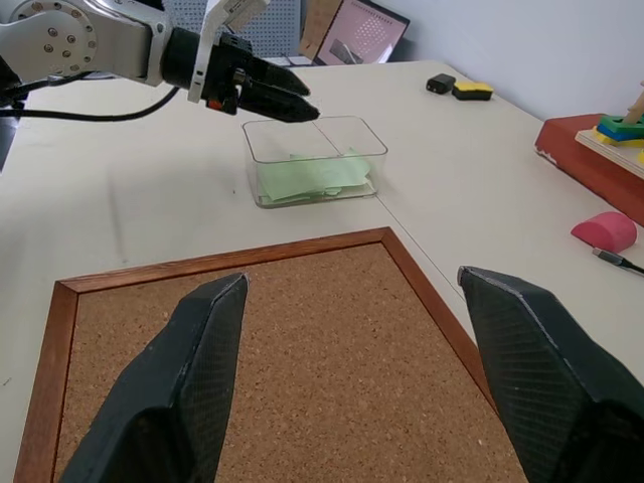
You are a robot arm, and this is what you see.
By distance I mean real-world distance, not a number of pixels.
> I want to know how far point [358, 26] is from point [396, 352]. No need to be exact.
981 millimeters.
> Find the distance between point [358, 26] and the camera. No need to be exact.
1024 millimeters.
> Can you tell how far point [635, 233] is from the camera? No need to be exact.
432 millimeters.
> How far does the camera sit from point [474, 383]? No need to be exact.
273 millimeters.
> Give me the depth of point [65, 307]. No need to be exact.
298 millimeters.
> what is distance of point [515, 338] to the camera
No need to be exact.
75 millimeters.
